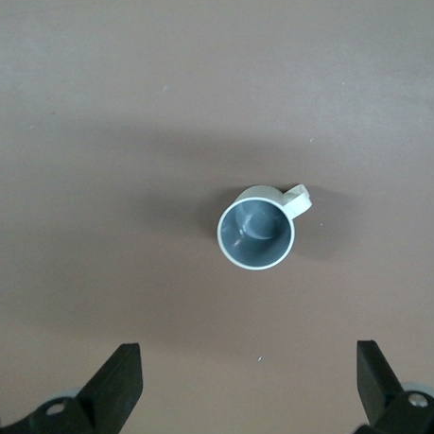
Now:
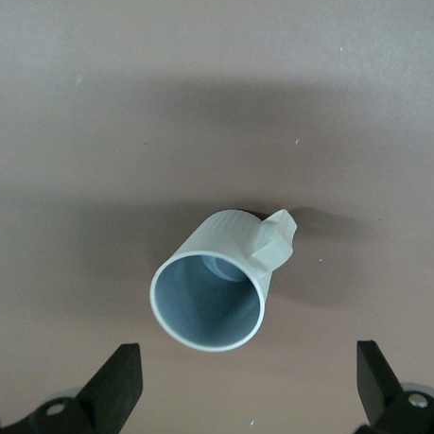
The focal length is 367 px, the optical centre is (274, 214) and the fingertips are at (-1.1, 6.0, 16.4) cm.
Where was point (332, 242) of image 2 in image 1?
[330, 211]
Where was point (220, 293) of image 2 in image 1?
[252, 242]
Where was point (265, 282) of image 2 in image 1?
[292, 223]
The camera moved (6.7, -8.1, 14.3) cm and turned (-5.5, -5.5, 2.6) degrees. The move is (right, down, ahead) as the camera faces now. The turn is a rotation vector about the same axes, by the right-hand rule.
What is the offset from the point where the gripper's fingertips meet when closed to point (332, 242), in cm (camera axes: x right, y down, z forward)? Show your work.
Same point in image 1: (330, 211)
Lens distortion: small
Corrected for the turn = (330, 211) rotated by (5.5, 5.5, -2.6) degrees = (366, 172)
Shift in y = 172 − 242 = -70 px
Pixels from centre = 172 − 214 = -42 px
Depth = (focal length × move down − pixels from centre × move ahead) / shift = (367 × (-8.1) − (-42) × 14.3) / (-70) = (-2972.7 − (-600.6)) / (-70) = -2372.1 / (-70) = 33.9 cm
Right of the camera = (x − centre x) × depth / focal length = (332 − 274) × 33.9 / 367 = 5.4 cm
Down from the camera = (y − centre y) × depth / focal length = (242 − 214) × 33.9 / 367 = 2.6 cm
From the fingertips = (right, down, depth) − fingertips = (5.4, 2.6, 33.9) − (-1.1, 6.0, 16.4) = (6.5, -3.4, 17.5) cm
Would the fingertips close on that exact spot? no
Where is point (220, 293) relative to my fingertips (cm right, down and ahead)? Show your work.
Same point in image 1: (252, 242)
Lens distortion: small
Corrected for the turn = (252, 242) rotated by (5.5, 5.5, -2.6) degrees = (288, 207)
Shift in y = 207 − 293 = -86 px
Pixels from centre = 207 − 214 = -7 px
Depth = (focal length × move down − pixels from centre × move ahead) / shift = (367 × (-8.1) − (-7) × 14.3) / (-86) = (-2972.7 − (-100.1)) / (-86) = -2872.6 / (-86) = 33.4 cm
Right of the camera = (x − centre x) × depth / focal length = (220 − 274) × 33.4 / 367 = -4.9 cm
Down from the camera = (y − centre y) × depth / focal length = (293 − 214) × 33.4 / 367 = 7.2 cm
From the fingertips = (right, down, depth) − fingertips = (-4.9, 7.2, 33.4) − (-1.1, 6.0, 16.4) = (-3.8, 1.2, 17.0) cm
Would the fingertips close on that exact spot? no
